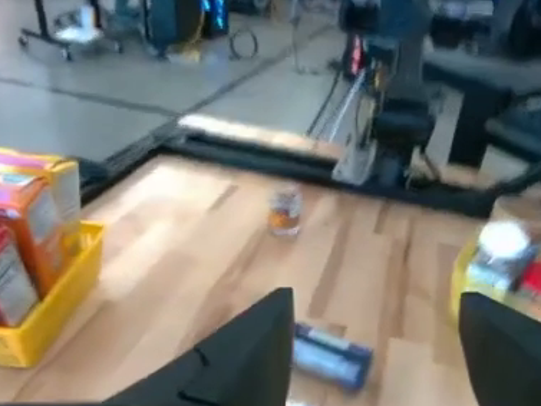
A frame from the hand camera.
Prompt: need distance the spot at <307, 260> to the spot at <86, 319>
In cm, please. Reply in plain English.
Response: The segment joining the spot at <307, 260> and the spot at <86, 319> has a length of 23.6 centimeters.

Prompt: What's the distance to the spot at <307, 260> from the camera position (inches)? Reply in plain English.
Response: Relative to the camera, the spot at <307, 260> sits at a depth of 21.4 inches.

